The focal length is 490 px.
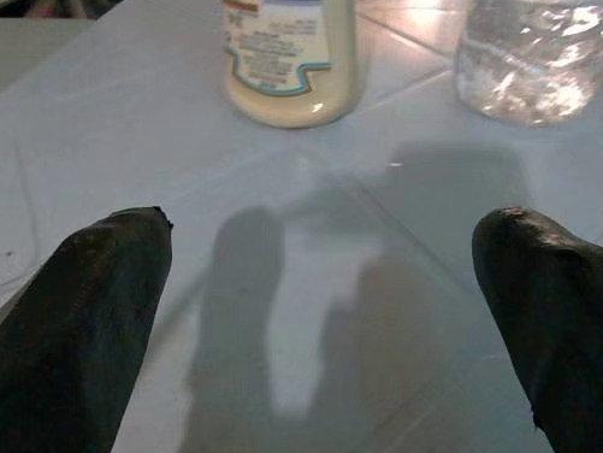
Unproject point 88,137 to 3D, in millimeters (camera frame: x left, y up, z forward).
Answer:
(94, 39, 212)

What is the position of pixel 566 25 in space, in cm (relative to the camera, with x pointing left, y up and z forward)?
(-9.7, 7.3, 17.7)

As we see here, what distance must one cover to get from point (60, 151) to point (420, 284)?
0.158 meters

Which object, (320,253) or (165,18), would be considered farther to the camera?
(165,18)

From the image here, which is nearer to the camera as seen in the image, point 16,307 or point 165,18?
point 16,307

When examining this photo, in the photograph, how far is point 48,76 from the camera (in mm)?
259

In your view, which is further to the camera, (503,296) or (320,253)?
(320,253)

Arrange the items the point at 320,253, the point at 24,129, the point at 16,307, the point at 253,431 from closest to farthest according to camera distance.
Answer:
the point at 16,307
the point at 253,431
the point at 320,253
the point at 24,129

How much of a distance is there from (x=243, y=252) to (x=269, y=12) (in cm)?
8.6

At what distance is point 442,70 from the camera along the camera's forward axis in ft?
0.816

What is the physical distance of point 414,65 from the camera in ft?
0.828

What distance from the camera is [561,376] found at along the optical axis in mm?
75

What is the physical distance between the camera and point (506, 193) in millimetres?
179

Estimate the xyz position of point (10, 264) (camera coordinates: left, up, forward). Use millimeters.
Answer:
(97, -13, 161)

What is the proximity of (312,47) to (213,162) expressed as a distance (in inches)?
2.31

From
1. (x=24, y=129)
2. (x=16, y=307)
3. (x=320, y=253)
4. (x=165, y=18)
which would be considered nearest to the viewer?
(x=16, y=307)

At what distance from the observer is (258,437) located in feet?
0.391

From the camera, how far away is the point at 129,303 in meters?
0.081

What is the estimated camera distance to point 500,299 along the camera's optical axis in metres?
0.093

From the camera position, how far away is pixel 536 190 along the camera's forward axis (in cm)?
18.0

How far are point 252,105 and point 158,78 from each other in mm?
72

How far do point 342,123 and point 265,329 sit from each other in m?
0.108

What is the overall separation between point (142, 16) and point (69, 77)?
8.4cm
